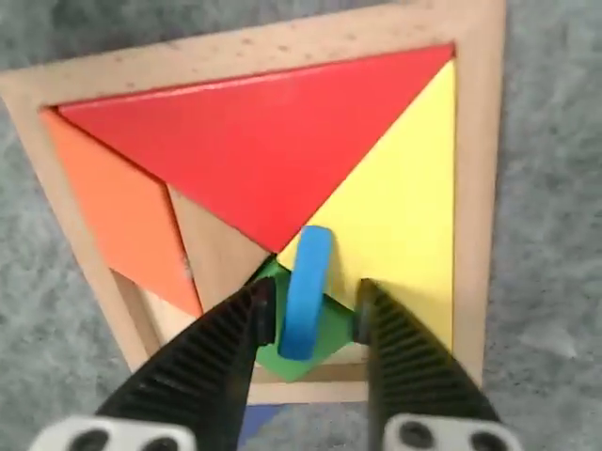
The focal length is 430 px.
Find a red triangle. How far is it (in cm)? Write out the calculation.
Location: (264, 149)
Endpoints: (255, 76), (281, 249)
Size in the image = √((281 - 255)² + (249 - 76)²) = 175 px
True size ≈ 4.7 cm
Depth = focal length · true size / size in the image = 430 · 4.7 / 175 = 11.5 cm
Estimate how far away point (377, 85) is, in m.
0.099
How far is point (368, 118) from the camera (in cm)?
10.3
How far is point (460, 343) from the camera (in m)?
0.137
